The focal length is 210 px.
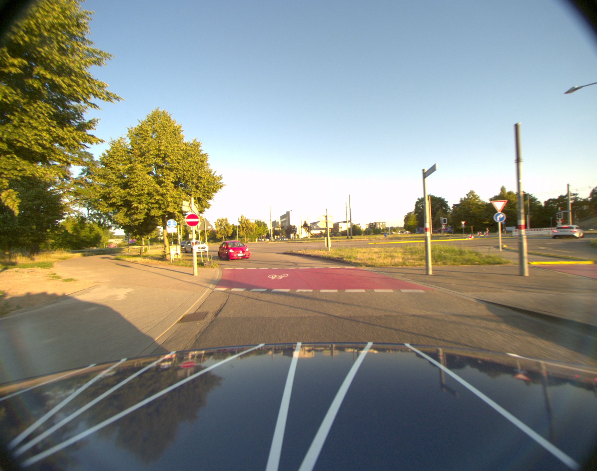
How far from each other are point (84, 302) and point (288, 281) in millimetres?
6172

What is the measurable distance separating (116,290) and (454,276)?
39.9ft

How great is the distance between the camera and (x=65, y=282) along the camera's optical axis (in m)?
9.31

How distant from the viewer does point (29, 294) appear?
7.46 m

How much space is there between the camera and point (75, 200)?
27.5 m

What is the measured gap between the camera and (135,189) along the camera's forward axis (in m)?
13.1

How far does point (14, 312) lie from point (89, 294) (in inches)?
76.8

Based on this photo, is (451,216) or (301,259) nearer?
(301,259)

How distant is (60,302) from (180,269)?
5898 mm

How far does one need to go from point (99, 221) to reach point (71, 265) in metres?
17.4

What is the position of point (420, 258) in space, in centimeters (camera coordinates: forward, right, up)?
(1084, 623, -105)

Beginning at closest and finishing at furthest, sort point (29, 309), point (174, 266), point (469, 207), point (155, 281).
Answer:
1. point (29, 309)
2. point (155, 281)
3. point (174, 266)
4. point (469, 207)

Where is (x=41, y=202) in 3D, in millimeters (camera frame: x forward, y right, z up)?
(18148, -22360, 3057)

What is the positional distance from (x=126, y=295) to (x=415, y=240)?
29989 mm

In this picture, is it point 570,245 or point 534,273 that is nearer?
point 534,273

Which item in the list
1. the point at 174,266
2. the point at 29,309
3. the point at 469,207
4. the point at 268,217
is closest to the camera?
the point at 29,309

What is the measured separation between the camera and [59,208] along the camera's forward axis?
63.1ft

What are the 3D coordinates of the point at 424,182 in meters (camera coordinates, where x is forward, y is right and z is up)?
(7.08, 4.21, 1.88)

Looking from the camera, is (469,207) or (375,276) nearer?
(375,276)

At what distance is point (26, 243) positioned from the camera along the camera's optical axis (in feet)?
57.9

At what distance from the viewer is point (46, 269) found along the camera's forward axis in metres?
14.6

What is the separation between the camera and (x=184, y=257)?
19.3 m

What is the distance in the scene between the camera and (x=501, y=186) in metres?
56.9
